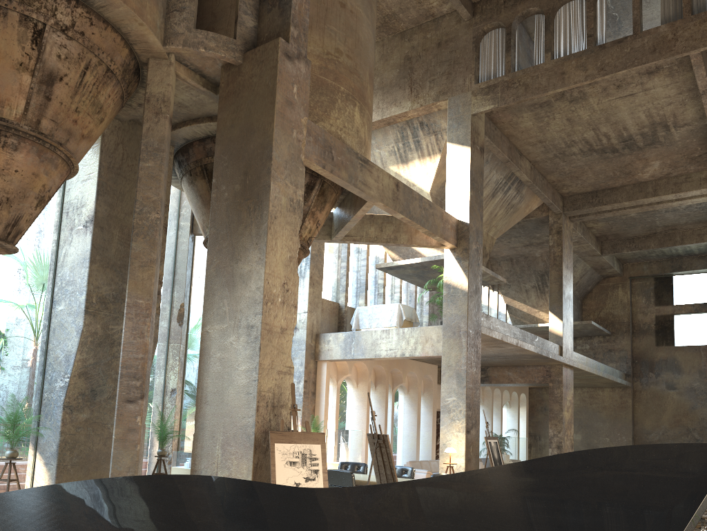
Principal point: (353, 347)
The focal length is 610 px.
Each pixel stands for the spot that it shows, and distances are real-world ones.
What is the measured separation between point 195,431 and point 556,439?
46.4ft

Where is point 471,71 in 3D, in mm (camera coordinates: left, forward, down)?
(-2728, 13978, -6352)

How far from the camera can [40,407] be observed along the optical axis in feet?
31.2

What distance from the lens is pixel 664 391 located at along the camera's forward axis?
2589cm

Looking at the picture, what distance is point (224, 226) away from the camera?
786 cm

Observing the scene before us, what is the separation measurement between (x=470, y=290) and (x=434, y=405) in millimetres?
8013

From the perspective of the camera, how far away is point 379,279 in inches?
745

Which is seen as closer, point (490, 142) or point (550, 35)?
point (550, 35)

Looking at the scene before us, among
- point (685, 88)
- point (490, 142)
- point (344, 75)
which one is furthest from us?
point (490, 142)

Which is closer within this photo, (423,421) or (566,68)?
(566,68)

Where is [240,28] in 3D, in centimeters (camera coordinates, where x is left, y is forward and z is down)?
(150, 807, -424)

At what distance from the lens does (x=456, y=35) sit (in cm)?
1435

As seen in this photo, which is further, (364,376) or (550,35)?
(364,376)

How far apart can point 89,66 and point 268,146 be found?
235 cm

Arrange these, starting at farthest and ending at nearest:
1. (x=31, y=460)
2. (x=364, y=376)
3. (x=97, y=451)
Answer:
(x=31, y=460), (x=364, y=376), (x=97, y=451)

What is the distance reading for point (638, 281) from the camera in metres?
27.1

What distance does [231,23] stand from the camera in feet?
32.4

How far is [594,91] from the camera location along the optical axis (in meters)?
13.7

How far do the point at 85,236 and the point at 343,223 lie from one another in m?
5.12

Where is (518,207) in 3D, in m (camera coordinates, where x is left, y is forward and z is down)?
(-5.20, 19.16, -4.43)

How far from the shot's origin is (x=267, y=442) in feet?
23.7

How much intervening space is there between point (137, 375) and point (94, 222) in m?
3.20

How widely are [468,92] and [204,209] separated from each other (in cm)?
706
